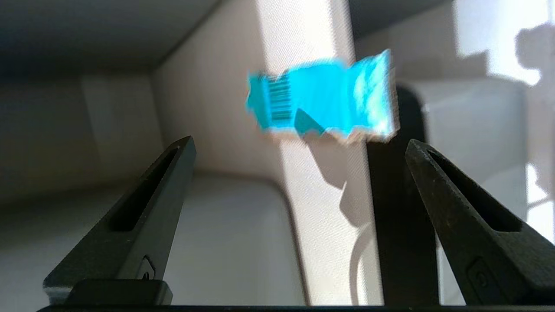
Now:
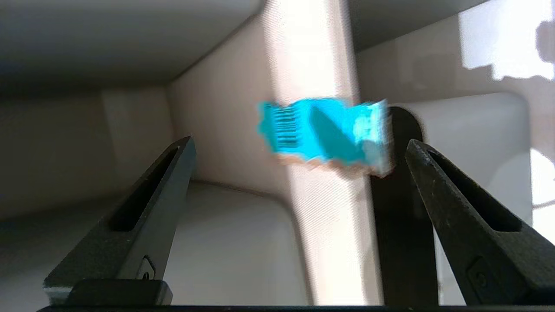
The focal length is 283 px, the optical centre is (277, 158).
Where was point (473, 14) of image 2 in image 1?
[467, 1]
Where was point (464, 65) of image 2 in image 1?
[458, 52]
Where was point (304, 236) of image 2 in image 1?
[297, 220]
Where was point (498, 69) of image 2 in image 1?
[493, 56]
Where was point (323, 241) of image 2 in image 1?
[318, 223]
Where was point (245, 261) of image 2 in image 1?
[232, 245]
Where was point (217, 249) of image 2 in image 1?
[202, 231]
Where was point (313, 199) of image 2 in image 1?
[307, 179]
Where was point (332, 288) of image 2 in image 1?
[328, 275]
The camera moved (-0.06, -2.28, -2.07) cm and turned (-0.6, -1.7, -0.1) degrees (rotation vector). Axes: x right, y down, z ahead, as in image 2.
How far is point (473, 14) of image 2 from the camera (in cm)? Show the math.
In image 1: (467, 1)
Lens distortion: small
Corrected for the turn = (467, 1) rotated by (0.6, 1.7, 0.1) degrees = (481, -6)
Shift in y = -6 - 14 = -20 px
Pixels from centre = -6 - 158 = -164 px
Depth = (focal length * move down - pixels from centre * move ahead) / shift = (283 * (-2.28) - (-164) * (-2.07)) / (-20) = (-645.24 - 339.48) / (-20) = -984.72 / (-20) = 49.2 cm
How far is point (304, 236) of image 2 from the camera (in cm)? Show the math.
In image 1: (297, 220)
Lens distortion: small
Corrected for the turn = (297, 220) rotated by (0.6, 1.7, 0.1) degrees = (305, 217)
Shift in y = 217 - 236 = -19 px
Pixels from centre = 217 - 158 = 59 px
Depth = (focal length * move down - pixels from centre * move ahead) / shift = (283 * (-2.28) - 59 * (-2.07)) / (-19) = (-645.24 - (-122.13)) / (-19) = -523.11 / (-19) = 27.5 cm
